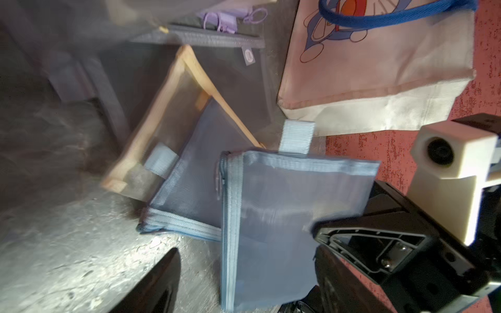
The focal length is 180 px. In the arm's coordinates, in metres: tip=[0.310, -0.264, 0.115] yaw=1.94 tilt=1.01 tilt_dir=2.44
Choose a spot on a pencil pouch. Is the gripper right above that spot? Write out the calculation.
Pencil pouch: at (284, 216)
Going straight down, the gripper lands at: (167, 218)
Offset right in the image ≈ 0.055 m
Offset up in the image ≈ 0.001 m
Image right, in the arm's axes = (cos(yaw), sin(yaw)) = (cos(1.94), sin(1.94)) = (-0.361, 0.933)
Image up, in the arm's axes = (-sin(yaw), cos(yaw)) = (-0.933, -0.361)
Move = offset right × image right + offset up × image up = 0.055 × (-0.361, 0.933) + 0.001 × (-0.933, -0.361) = (-0.021, 0.051) m
Target = tip + move = (0.310, -0.264) + (-0.021, 0.051) = (0.289, -0.213) m
Distance to move = √((-0.021)² + 0.051²) = 0.055 m
Lined up (within 0.02 m)? 0.055 ≥ 0.02, so no
